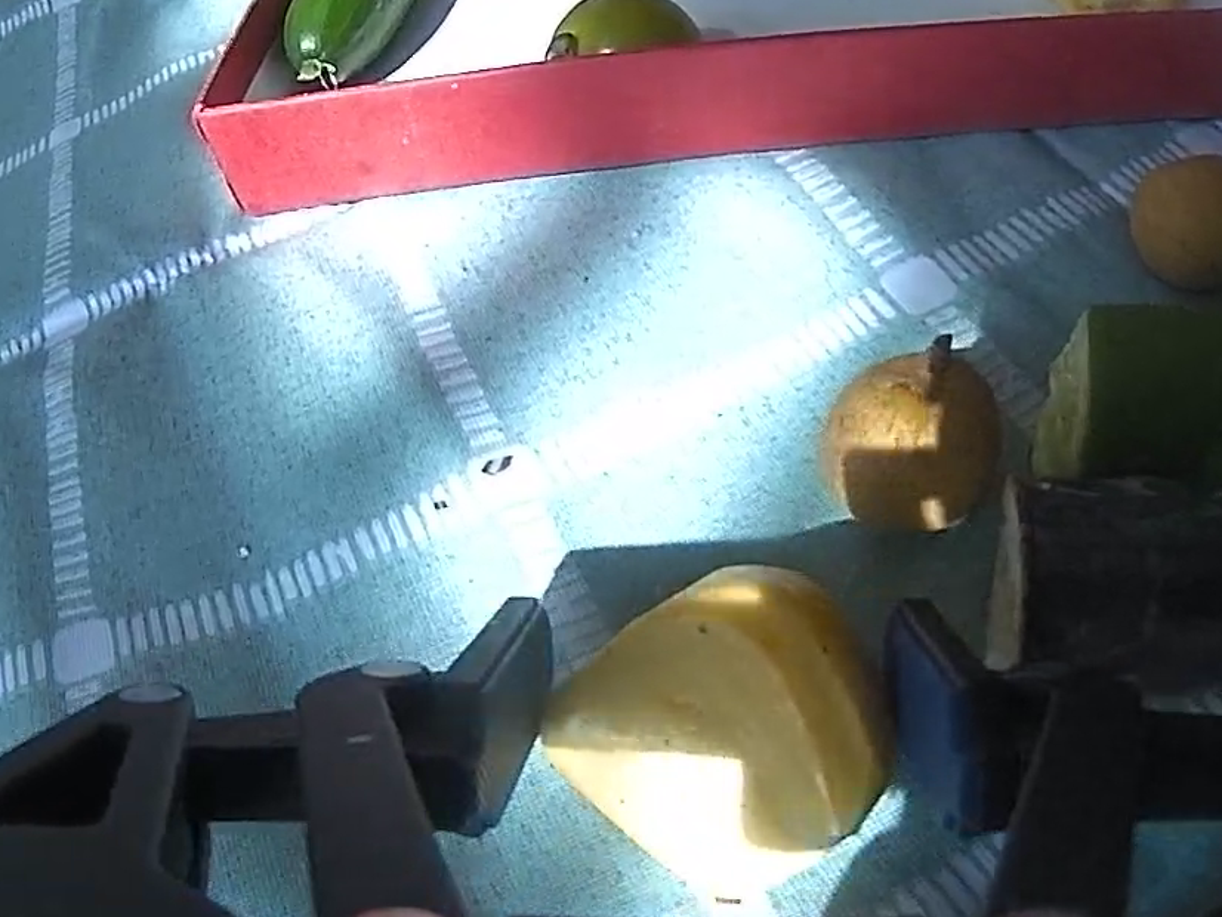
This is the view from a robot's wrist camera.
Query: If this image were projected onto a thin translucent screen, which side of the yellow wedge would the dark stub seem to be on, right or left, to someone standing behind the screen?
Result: Left.
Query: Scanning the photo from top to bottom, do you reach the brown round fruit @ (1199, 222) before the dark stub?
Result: Yes.
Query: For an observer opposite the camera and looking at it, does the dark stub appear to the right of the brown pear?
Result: No.
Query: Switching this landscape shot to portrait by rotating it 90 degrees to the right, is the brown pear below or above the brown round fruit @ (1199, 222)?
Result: Above.
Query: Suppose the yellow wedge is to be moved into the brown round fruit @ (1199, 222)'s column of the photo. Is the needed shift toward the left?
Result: No.
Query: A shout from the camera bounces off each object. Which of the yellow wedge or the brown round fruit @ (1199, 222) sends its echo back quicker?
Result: The yellow wedge.
